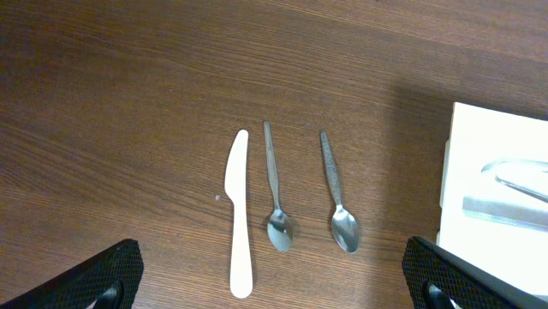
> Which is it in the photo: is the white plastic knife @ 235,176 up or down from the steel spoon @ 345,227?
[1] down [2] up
2
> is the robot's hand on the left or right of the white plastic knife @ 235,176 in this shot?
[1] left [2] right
2
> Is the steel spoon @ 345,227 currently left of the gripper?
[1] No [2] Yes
1
